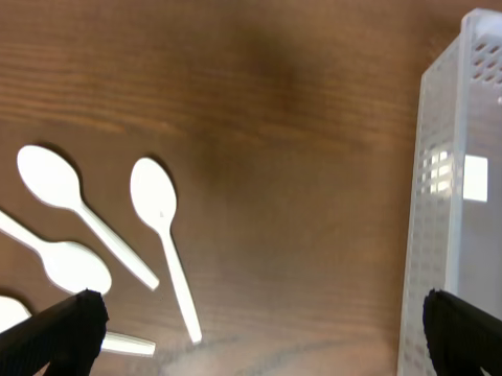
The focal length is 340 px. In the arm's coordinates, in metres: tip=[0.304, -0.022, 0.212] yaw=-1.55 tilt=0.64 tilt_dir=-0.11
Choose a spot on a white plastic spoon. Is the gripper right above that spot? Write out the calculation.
White plastic spoon: at (47, 173)
Going straight down, the gripper lands at: (235, 267)
Error right in the picture: about -0.171 m
Error up in the picture: about 0.081 m
Picture right, in the arm's axes = (cos(yaw), sin(yaw)) = (cos(-1.55), sin(-1.55)) = (0.021, -1.000)
Picture up, in the arm's axes = (-sin(yaw), cos(yaw)) = (1.000, 0.021)
Move = error right * picture right + error up * picture up = -0.171 * (0.021, -1.000) + 0.081 * (1.000, 0.021) = (0.077, 0.173) m
Target = tip + move = (0.304, -0.022) + (0.077, 0.173) = (0.381, 0.151) m
Length of the move = sqrt(0.077^2 + 0.173^2) = 0.189 m
Lined up (within 0.02 m)? 0.189 >= 0.02, so no
